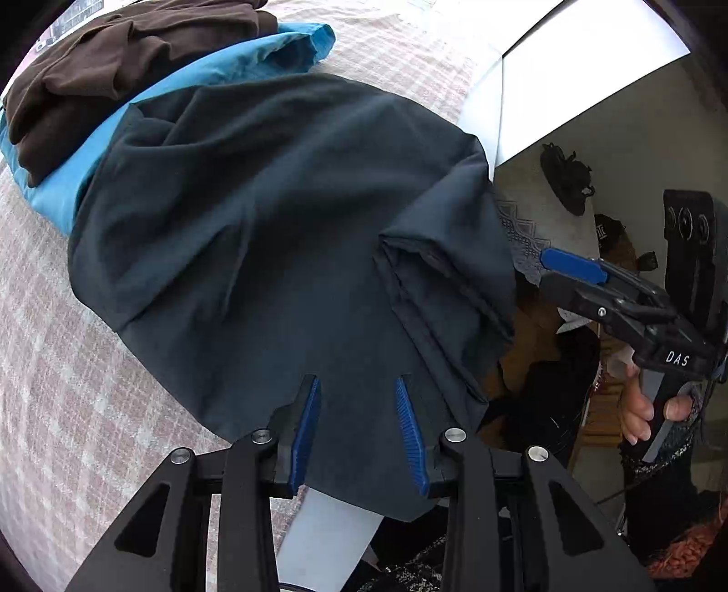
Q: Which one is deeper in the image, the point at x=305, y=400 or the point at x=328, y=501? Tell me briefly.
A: Farther: the point at x=328, y=501
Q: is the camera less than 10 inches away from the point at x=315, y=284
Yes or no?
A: yes
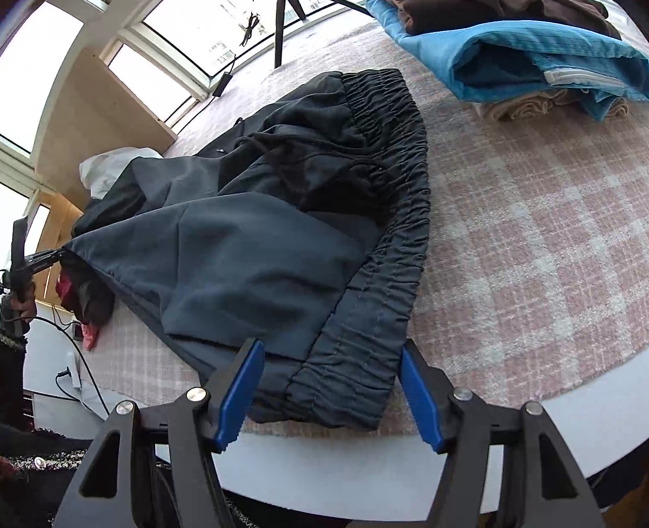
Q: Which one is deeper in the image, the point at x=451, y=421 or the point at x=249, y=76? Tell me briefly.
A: Farther: the point at x=249, y=76
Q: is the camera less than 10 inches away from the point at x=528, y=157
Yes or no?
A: yes
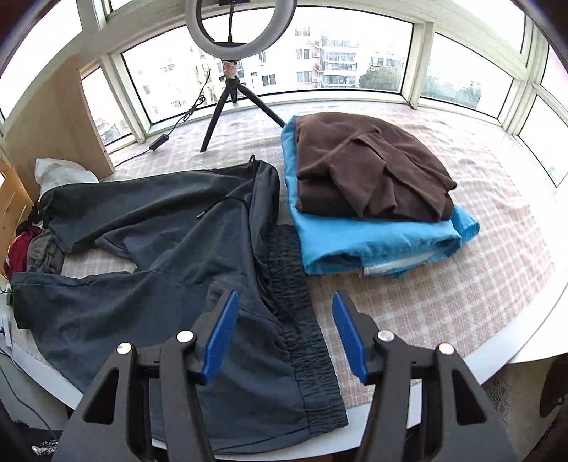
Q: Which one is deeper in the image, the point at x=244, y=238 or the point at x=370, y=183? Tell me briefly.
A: Farther: the point at x=244, y=238
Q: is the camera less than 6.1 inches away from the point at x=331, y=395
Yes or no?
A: no
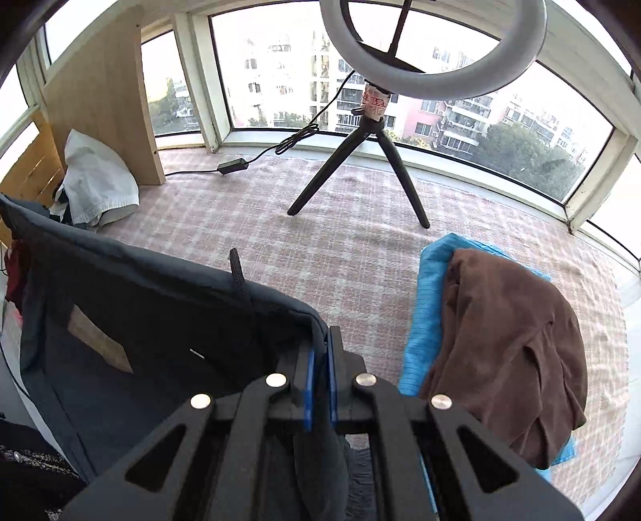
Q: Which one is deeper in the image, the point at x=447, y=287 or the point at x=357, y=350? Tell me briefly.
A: Farther: the point at x=357, y=350
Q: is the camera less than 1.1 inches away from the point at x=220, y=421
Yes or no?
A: no
